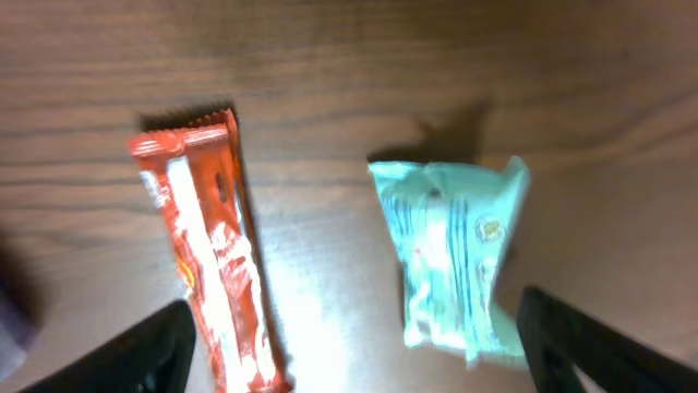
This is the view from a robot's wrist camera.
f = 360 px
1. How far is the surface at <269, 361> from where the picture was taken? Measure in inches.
9.0 in
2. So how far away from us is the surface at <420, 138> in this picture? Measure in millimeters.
212 mm
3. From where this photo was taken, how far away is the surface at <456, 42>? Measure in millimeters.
199 mm
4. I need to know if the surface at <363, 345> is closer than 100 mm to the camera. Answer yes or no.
No
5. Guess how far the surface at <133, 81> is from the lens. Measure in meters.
0.178 m
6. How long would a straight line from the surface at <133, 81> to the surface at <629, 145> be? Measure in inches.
12.1 in
